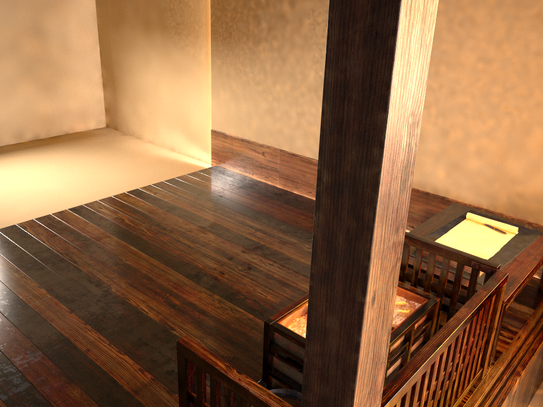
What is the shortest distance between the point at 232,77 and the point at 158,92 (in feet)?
3.60

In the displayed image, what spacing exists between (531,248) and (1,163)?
4.20 metres

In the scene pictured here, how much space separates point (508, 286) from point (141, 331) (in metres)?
1.65

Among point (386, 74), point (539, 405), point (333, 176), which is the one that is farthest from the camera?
point (539, 405)

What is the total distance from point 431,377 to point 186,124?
3681 mm

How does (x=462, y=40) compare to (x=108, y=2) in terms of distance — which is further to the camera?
(x=108, y=2)

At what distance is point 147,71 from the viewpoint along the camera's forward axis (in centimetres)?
500

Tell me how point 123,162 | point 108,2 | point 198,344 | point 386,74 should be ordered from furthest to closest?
point 108,2, point 123,162, point 198,344, point 386,74

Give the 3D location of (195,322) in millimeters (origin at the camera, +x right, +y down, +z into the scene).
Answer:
(-362, 565, 2479)

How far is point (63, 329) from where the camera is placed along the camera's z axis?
2399 millimetres

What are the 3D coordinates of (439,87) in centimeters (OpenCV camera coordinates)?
(100, -70, 306)

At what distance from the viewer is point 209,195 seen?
13.0 ft

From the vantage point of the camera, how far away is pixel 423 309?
2108 millimetres

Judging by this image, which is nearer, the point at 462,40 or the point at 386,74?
the point at 386,74

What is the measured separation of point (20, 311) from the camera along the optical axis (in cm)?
252

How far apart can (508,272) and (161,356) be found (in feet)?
5.22

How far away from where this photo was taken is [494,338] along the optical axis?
219cm

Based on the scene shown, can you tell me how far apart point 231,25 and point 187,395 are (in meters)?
3.14

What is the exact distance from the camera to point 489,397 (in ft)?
6.83

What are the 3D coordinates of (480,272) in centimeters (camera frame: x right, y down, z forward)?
(93, 31, 228)

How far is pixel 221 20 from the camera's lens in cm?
410

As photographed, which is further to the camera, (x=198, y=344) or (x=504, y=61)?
(x=504, y=61)

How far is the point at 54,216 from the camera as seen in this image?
11.5 feet
